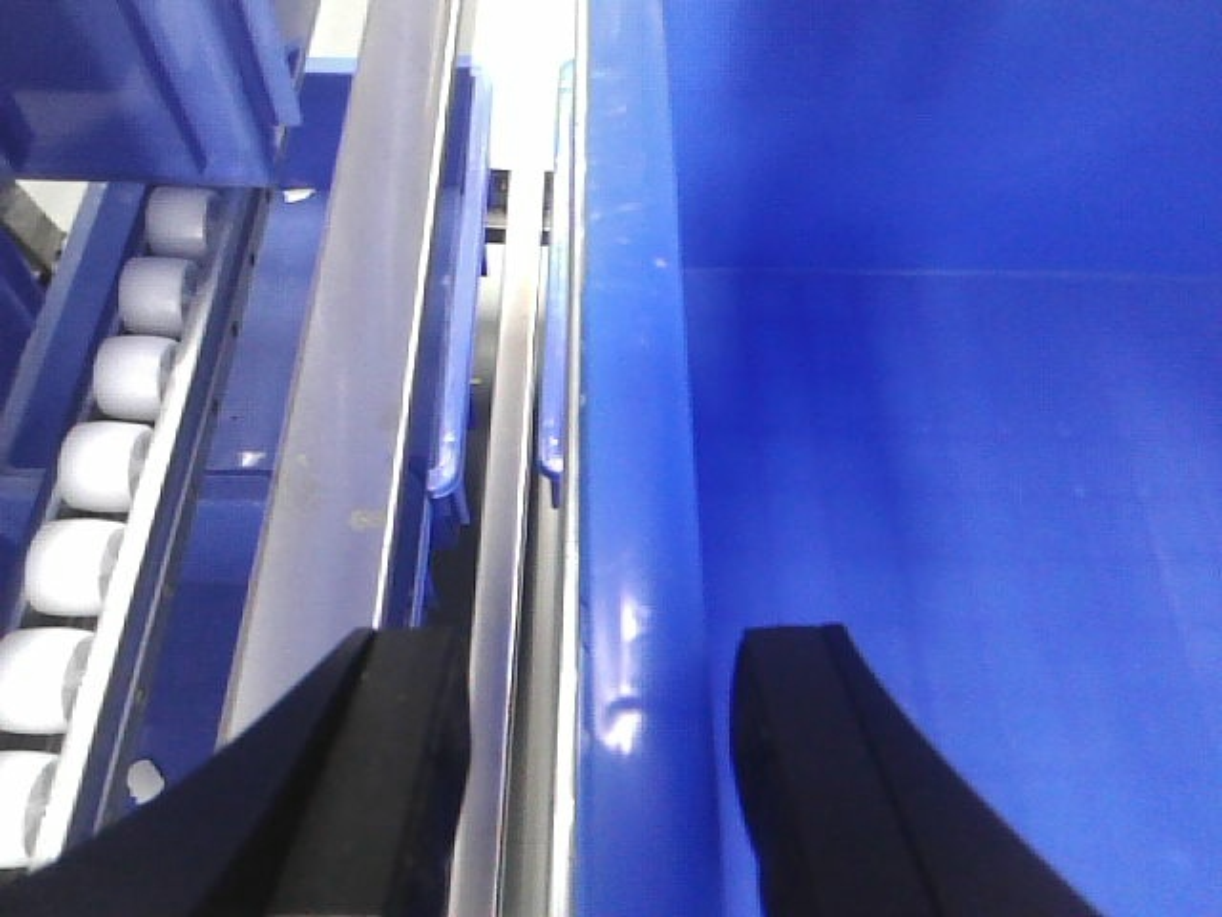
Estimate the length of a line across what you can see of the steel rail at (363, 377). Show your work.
Real size ≈ 3.8 cm
Opposite edges: (299, 364), (411, 387)
Size in the image = √((411 − 299)² + (387 − 364)²) = 114 px
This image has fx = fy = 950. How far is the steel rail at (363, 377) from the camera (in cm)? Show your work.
Depth = focal length × real size / size in the image = 950 × 3.8 / 114 = 31.7 cm
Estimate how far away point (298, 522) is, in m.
0.279
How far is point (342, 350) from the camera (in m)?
0.311
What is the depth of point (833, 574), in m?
0.296
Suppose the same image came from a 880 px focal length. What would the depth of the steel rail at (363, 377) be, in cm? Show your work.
Depth = focal length × real size / size in the image = 880 × 3.8 / 114 = 29.3 cm
